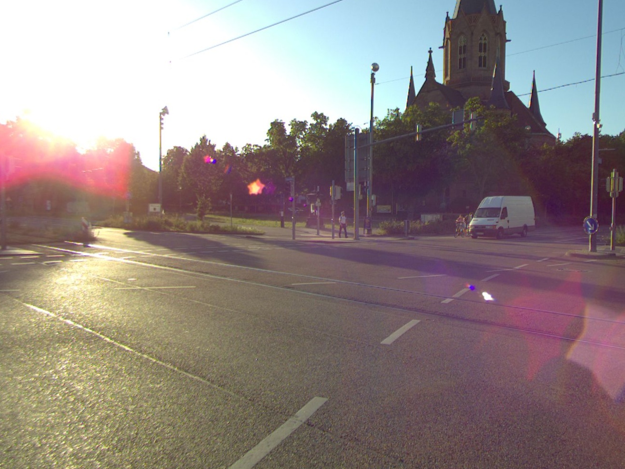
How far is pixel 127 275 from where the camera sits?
10231 millimetres

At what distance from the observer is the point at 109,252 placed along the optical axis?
15664 mm

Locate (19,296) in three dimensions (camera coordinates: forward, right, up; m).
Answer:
(7.84, -4.63, -0.93)

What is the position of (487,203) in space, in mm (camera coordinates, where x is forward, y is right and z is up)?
(30320, 11476, 1956)

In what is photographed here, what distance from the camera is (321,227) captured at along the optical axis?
39.2 metres

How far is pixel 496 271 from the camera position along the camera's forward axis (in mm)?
11710

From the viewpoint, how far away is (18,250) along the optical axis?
15497 mm

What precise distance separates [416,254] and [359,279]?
20.9 ft

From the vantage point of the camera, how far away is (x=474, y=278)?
411 inches

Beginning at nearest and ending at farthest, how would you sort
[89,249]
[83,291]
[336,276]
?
[83,291]
[336,276]
[89,249]

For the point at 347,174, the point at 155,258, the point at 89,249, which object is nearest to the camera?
the point at 155,258

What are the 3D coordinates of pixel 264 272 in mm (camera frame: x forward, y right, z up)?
(11116, -1096, -846)

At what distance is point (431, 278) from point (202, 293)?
5.02 metres

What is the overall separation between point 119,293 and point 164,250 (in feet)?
28.5

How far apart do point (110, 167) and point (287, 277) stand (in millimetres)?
42029

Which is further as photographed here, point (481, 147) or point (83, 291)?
point (481, 147)

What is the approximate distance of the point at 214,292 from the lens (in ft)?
27.6

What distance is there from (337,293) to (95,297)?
13.0 ft

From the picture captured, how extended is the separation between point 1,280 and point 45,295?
222 cm

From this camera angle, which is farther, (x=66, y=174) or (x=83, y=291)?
(x=66, y=174)

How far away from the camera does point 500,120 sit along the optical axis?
4285 centimetres

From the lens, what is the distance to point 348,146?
28.6 meters
